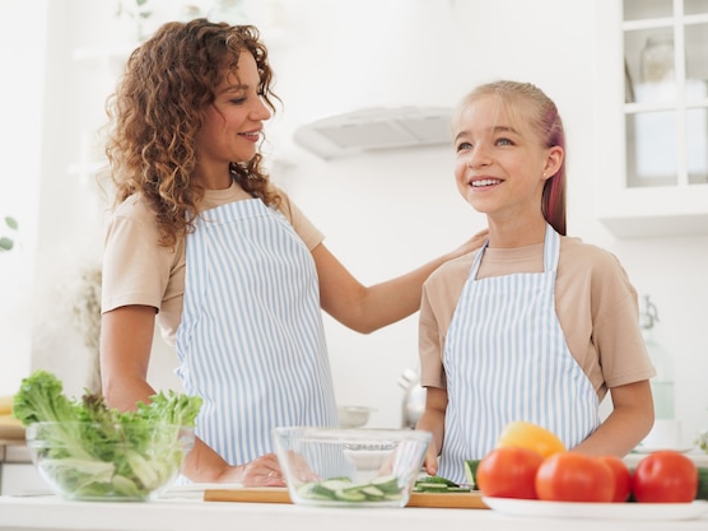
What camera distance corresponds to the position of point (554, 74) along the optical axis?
278 cm

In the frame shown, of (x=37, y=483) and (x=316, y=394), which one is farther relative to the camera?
(x=37, y=483)

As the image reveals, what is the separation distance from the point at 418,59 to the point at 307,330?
1.13m

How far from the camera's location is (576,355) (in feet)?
4.71

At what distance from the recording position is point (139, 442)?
991 mm

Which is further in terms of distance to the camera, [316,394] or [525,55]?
[525,55]

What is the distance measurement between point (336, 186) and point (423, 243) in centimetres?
31

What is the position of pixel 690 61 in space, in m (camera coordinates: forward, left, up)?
(2.40, -0.79, 0.48)

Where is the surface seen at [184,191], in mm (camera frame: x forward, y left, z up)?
(1641, 270, 117)

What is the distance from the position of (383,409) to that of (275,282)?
4.07ft

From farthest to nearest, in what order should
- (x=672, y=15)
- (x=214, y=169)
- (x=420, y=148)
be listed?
(x=420, y=148)
(x=672, y=15)
(x=214, y=169)

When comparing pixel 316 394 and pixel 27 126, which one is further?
pixel 27 126

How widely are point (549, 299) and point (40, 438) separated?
746mm

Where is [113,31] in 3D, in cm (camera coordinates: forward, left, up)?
(328, 76, 74)

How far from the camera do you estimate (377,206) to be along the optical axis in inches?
115

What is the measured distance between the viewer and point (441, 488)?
3.58ft

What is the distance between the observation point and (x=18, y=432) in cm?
262

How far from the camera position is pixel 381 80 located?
259 centimetres

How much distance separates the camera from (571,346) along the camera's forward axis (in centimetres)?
144

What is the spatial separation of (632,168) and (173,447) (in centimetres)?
166

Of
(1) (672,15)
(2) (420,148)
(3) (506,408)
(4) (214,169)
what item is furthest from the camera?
(2) (420,148)

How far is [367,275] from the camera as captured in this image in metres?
2.90

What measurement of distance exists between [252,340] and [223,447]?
0.17 m
